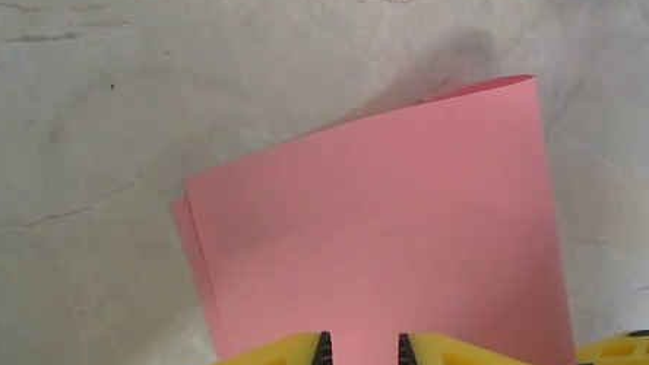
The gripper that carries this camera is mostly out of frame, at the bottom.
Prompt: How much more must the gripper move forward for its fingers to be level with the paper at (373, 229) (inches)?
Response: ~1.6 in

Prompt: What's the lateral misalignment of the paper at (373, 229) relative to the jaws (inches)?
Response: 0.1 in right

